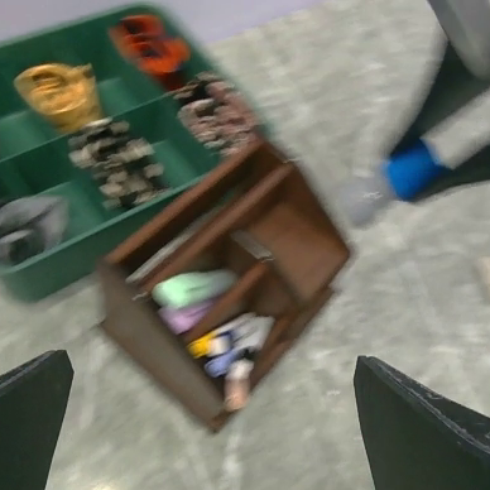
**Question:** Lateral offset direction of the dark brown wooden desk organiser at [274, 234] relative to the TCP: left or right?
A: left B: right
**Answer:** B

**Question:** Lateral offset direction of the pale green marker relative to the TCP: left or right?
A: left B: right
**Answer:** A

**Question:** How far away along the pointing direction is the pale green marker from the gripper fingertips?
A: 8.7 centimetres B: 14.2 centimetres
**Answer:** B

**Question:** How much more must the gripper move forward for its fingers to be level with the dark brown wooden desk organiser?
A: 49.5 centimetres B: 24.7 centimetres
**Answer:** B

